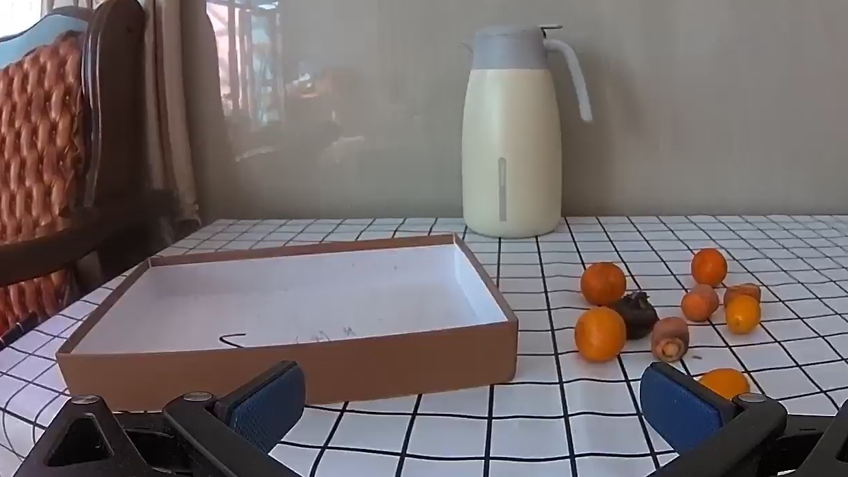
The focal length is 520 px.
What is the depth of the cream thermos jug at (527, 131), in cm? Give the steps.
Physical size ~ 27.0 cm
Endpoints: (527, 26), (527, 237)
Apparent size = 237 - 26 = 211 px
Depth = focal length * physical size / apparent size = 520 * 27.0 / 211 = 66.5 cm
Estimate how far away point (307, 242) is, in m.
0.670
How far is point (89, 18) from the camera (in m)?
0.633
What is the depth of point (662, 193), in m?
0.770
